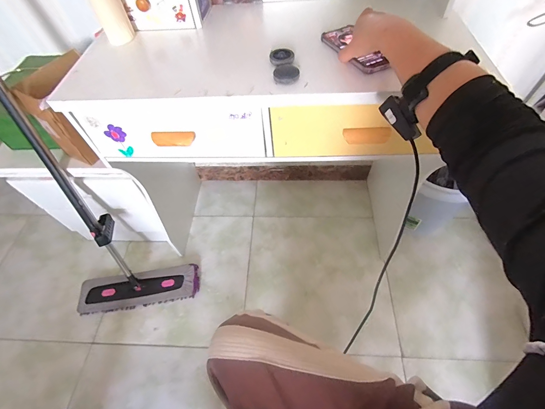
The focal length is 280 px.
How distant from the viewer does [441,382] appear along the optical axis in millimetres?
821

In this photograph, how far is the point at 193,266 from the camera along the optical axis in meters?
1.03

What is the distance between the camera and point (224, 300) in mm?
954

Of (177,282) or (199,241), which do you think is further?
(199,241)

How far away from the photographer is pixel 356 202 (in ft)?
3.84

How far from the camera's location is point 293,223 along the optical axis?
1112 millimetres

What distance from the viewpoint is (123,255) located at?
3.519ft

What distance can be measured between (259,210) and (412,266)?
2.062 ft

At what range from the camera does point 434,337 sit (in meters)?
0.88

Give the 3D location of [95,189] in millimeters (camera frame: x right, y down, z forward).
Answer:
(-519, -45, 823)

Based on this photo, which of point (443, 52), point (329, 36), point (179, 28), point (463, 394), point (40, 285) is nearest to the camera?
point (443, 52)

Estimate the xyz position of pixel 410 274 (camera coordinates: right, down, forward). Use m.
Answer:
(0.508, 0.256, 1.033)

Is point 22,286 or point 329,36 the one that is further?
point 22,286

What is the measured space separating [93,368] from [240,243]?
60.2cm

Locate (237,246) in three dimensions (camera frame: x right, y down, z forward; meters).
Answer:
(-0.135, 0.165, 1.089)

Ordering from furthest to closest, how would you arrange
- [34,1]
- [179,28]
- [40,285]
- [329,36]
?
[40,285]
[34,1]
[179,28]
[329,36]

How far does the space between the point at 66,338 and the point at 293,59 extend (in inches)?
42.56

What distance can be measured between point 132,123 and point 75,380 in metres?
0.81

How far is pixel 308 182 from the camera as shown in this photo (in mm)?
1231

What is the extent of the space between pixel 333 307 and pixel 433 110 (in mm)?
742

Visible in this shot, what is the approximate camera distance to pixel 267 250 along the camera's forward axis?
1076 mm

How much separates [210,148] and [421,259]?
0.87m

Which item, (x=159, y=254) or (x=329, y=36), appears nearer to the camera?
(x=329, y=36)
